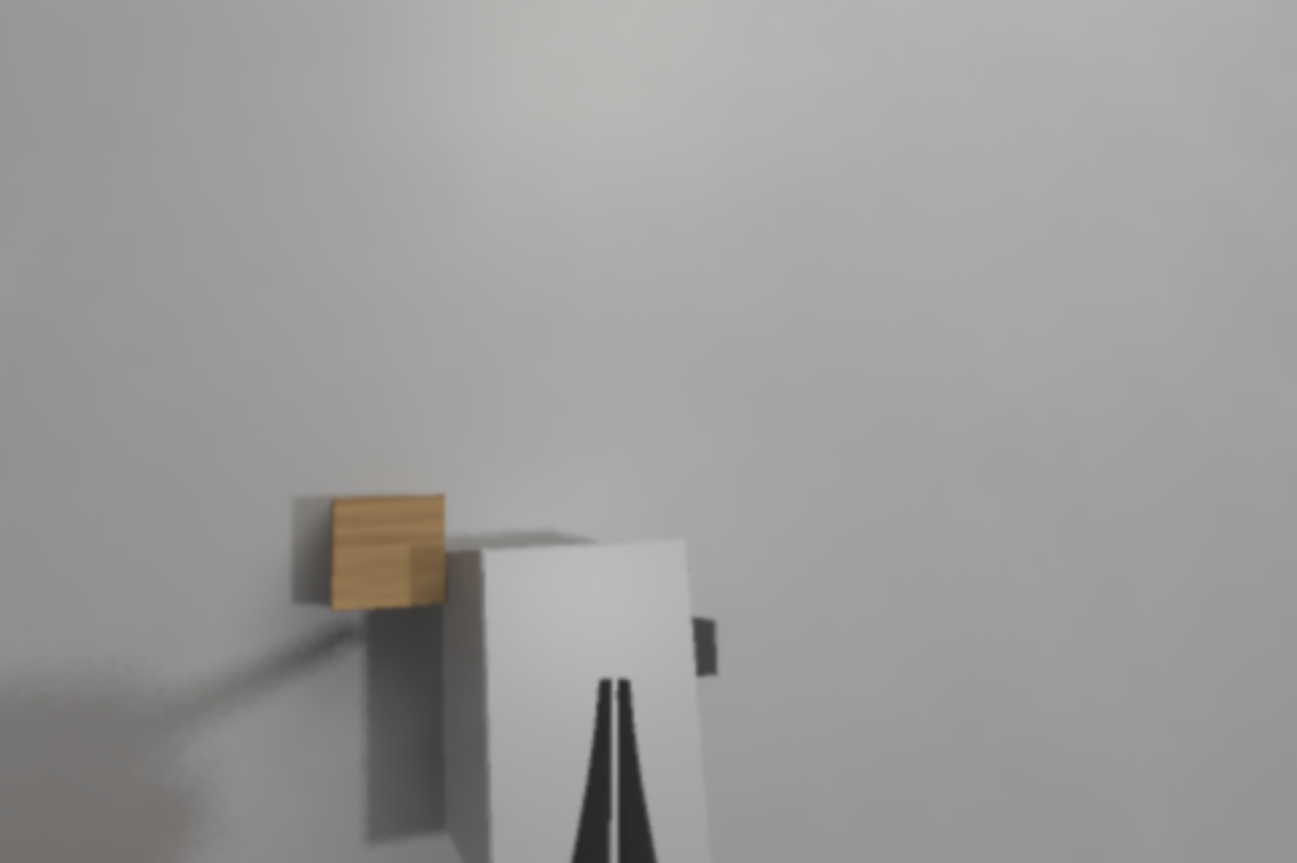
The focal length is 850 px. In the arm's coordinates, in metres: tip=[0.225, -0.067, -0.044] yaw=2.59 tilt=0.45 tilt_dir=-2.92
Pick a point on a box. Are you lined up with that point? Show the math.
Box: pixel (543, 691)
Where the gripper would land: (546, 658)
Error right in the image: about 0.000 m
Error up in the image: about -0.007 m
Image right, in the arm's axes = (cos(yaw), sin(yaw)) = (cos(2.59), sin(2.59)) = (-0.852, 0.524)
Image up, in the arm's axes = (-sin(yaw), cos(yaw)) = (-0.524, -0.852)
Move = error right * image right + error up * image up = 0.000 * (-0.852, 0.524) + (-0.007) * (-0.524, -0.852) = (0.004, 0.006) m
New position = tip + move = (0.225, -0.067) + (0.004, 0.006) = (0.229, -0.061) m
Distance to move = sqrt(0.004^2 + 0.006^2) = 0.007 m
Lined up (within 0.02 m)? 0.007 < 0.02, so yes
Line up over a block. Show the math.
Block: pixel (386, 551)
Where the gripper would land: (546, 658)
Error right in the image: about -0.035 m
Error up in the image: about 0.024 m
Image right, in the arm's axes = (cos(yaw), sin(yaw)) = (cos(2.59), sin(2.59)) = (-0.852, 0.524)
Image up, in the arm's axes = (-sin(yaw), cos(yaw)) = (-0.524, -0.852)
Move = error right * image right + error up * image up = -0.035 * (-0.852, 0.524) + 0.024 * (-0.524, -0.852) = (0.017, -0.039) m
New position = tip + move = (0.225, -0.067) + (0.017, -0.039) = (0.242, -0.106) m
Distance to move = sqrt(0.017^2 + (-0.039)^2) = 0.043 m
Lined up before the move (within 0.02 m)? 0.043 >= 0.02, so no
